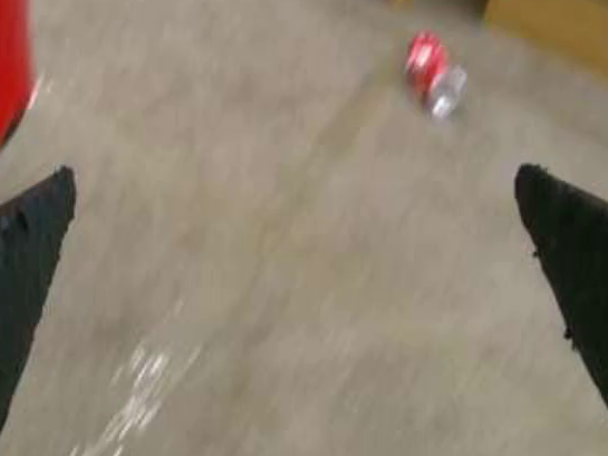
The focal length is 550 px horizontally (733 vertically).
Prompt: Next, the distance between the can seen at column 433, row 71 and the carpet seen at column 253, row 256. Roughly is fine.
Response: Approx. 472 millimetres

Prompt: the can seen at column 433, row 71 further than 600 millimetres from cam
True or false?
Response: True

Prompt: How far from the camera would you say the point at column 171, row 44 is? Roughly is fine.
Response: Approx. 821 millimetres

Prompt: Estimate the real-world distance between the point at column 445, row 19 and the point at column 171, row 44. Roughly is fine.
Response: Approx. 649 millimetres

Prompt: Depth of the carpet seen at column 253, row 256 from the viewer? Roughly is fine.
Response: Approx. 548 millimetres

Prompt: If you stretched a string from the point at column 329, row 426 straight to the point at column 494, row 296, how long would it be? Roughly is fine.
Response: Approx. 253 millimetres

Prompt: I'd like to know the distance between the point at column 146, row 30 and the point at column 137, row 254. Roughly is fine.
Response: Approx. 419 millimetres

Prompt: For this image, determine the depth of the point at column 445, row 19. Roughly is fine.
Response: Approx. 1200 millimetres

